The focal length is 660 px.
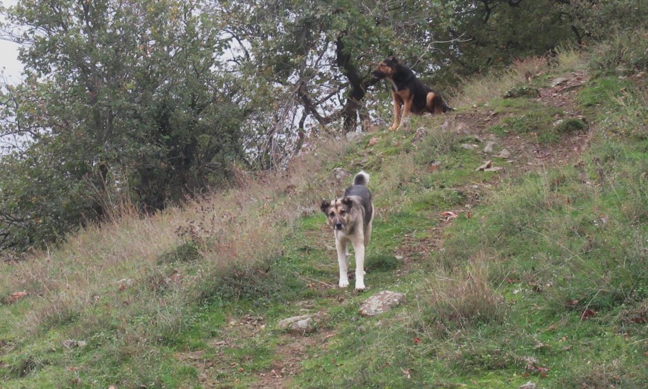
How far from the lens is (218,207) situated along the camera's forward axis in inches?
482

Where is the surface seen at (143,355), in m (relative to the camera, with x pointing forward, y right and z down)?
(6.80, -1.85, 1.66)

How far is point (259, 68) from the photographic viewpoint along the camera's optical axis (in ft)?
60.4

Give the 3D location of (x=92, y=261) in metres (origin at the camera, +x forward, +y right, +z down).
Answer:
(11.29, -3.95, 1.15)

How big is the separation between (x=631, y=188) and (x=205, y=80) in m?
13.0

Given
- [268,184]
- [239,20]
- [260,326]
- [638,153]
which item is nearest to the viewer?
[260,326]

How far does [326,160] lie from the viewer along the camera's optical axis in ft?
49.6

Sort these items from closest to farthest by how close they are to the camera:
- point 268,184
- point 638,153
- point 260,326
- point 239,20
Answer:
point 260,326, point 638,153, point 268,184, point 239,20

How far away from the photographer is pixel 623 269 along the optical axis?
5977 mm

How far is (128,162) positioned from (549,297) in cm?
1256

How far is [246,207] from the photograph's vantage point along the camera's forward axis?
12938 mm

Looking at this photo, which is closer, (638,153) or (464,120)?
(638,153)

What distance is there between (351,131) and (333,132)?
23.0 inches

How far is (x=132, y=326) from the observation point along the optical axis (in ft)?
24.1

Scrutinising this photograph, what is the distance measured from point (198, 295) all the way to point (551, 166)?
250 inches

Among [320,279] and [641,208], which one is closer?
[641,208]

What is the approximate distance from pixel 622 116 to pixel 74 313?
9502mm

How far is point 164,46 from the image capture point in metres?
17.5

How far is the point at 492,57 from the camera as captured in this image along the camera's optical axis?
2195 centimetres

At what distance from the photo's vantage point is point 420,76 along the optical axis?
22484mm

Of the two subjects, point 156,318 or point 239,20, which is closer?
point 156,318

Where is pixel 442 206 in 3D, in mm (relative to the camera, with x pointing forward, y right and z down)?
(11219, 2007, 211)

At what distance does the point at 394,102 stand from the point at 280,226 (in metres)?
5.83
